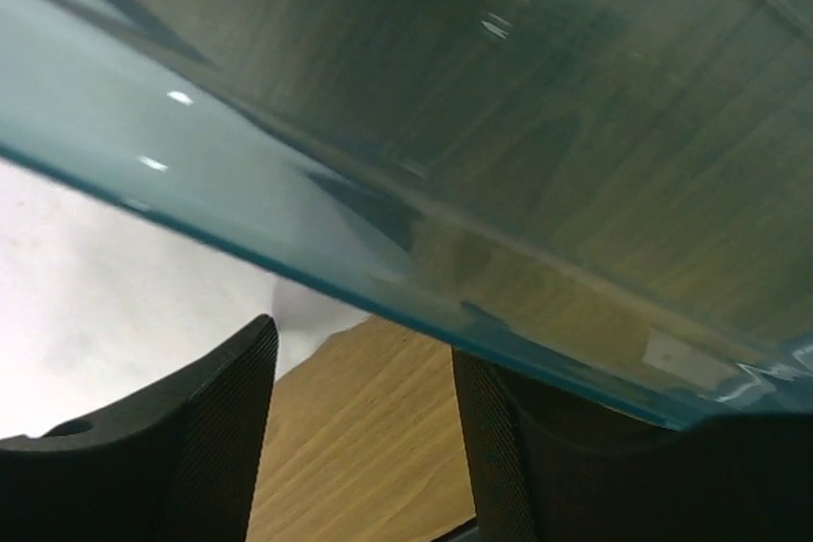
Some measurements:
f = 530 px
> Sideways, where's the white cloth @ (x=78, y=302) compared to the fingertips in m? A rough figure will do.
left by 0.09
